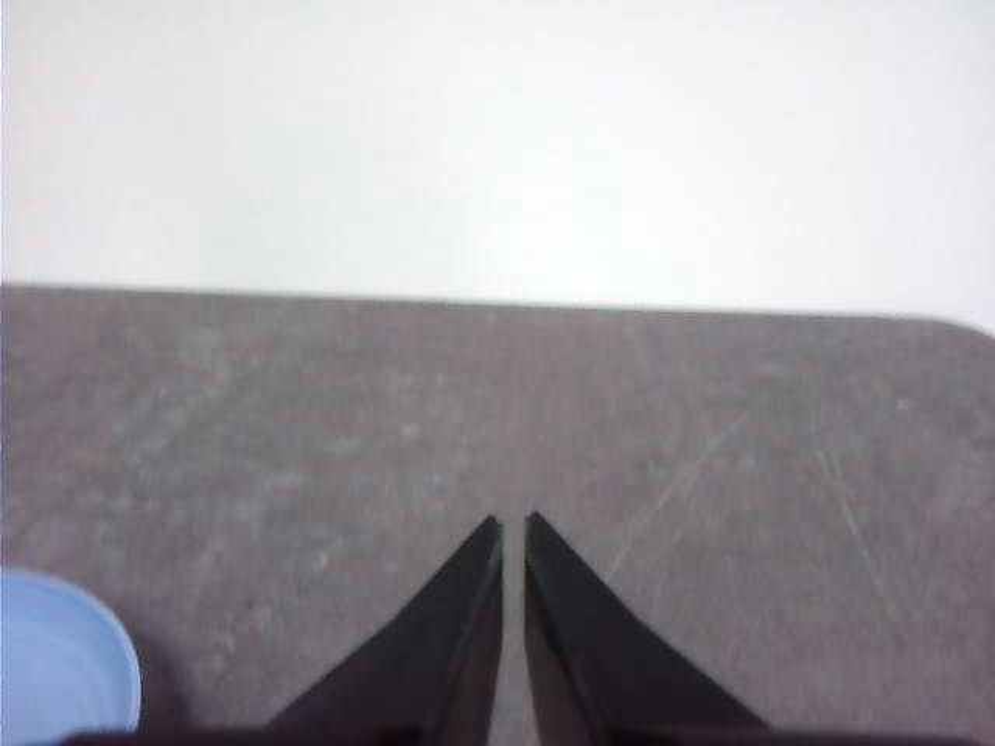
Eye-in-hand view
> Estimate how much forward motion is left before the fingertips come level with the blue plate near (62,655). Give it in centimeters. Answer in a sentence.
Only counting the approach direction, the blue plate near (62,655) is forward of the fingertip plane by 11.6 cm.
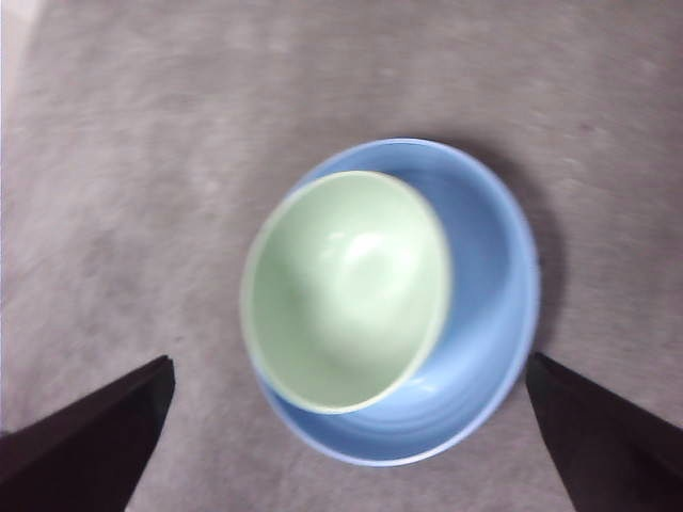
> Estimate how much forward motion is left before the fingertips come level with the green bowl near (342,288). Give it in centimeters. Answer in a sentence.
Only counting the approach direction, the green bowl near (342,288) is forward of the fingertip plane by 20.1 cm.
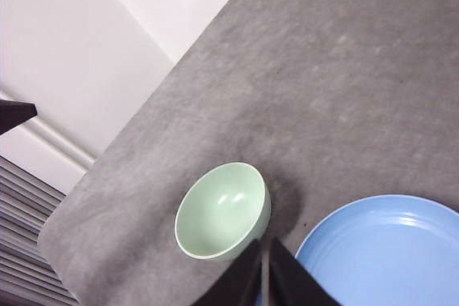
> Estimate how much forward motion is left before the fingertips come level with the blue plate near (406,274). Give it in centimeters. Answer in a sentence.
Only counting the approach direction, the blue plate near (406,274) is forward of the fingertip plane by 18.8 cm.
